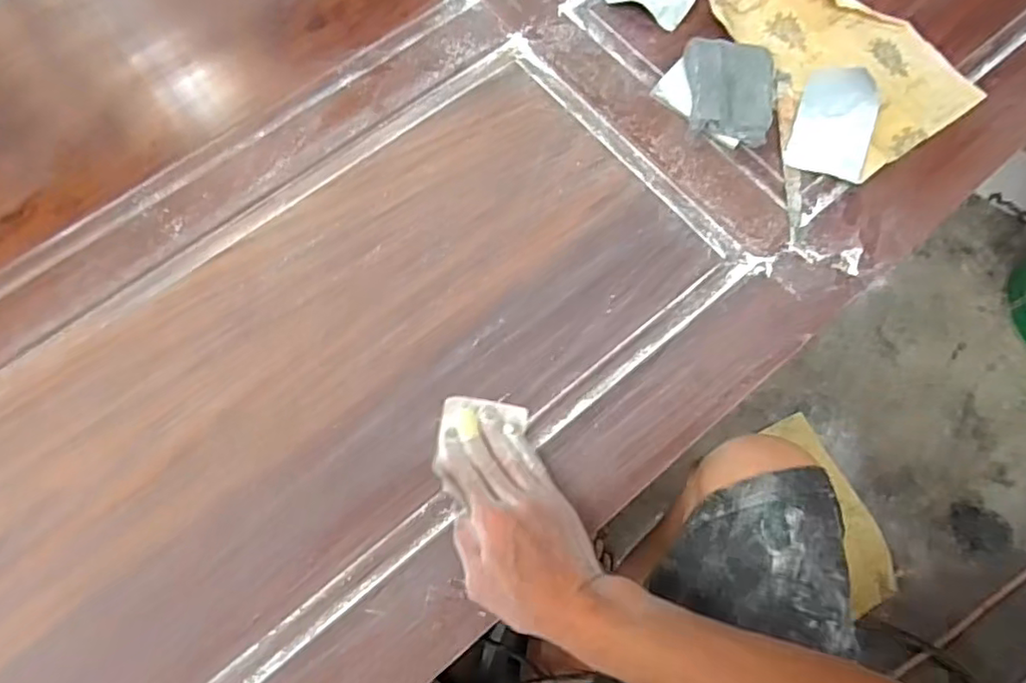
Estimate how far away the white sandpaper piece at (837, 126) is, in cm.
59.4
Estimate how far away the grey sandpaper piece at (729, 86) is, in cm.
60.1
